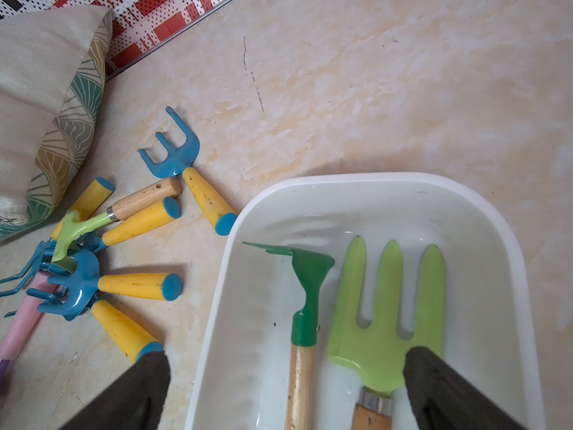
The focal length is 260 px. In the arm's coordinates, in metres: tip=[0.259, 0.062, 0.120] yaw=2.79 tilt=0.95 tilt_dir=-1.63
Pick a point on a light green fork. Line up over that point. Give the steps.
Light green fork: at (387, 324)
Where the gripper would land: (338, 362)
Gap right in the picture ≈ 0.035 m
Gap up in the picture ≈ 0.024 m
Picture right, in the arm's axes = (cos(yaw), sin(yaw)) = (cos(2.79), sin(2.79)) = (-0.939, 0.344)
Picture up, in the arm's axes = (-sin(yaw), cos(yaw)) = (-0.344, -0.939)
Move = gap right × picture right + gap up × picture up = 0.035 × (-0.939, 0.344) + 0.024 × (-0.344, -0.939) = (-0.041, -0.010) m
Target = tip + move = (0.259, 0.062) + (-0.041, -0.010) = (0.218, 0.052) m
Length of the move = √((-0.041)² + (-0.010)²) = 0.042 m
Lined up to begin with (within 0.02 m)? 0.042 ≥ 0.02, so no
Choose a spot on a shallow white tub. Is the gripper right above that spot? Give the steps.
Shallow white tub: at (233, 276)
Where the gripper would land: (338, 362)
Gap right in the picture ≈ -0.063 m
Gap up in the picture ≈ 0.052 m
Picture right, in the arm's axes = (cos(yaw), sin(yaw)) = (cos(2.79), sin(2.79)) = (-0.939, 0.344)
Picture up, in the arm's axes = (-sin(yaw), cos(yaw)) = (-0.344, -0.939)
Move = gap right × picture right + gap up × picture up = -0.063 × (-0.939, 0.344) + 0.052 × (-0.344, -0.939) = (0.041, -0.070) m
Target = tip + move = (0.259, 0.062) + (0.041, -0.070) = (0.300, -0.008) m
Length of the move = √(0.041² + (-0.070)²) = 0.081 m
Lined up (within 0.02 m)? 0.081 ≥ 0.02, so no
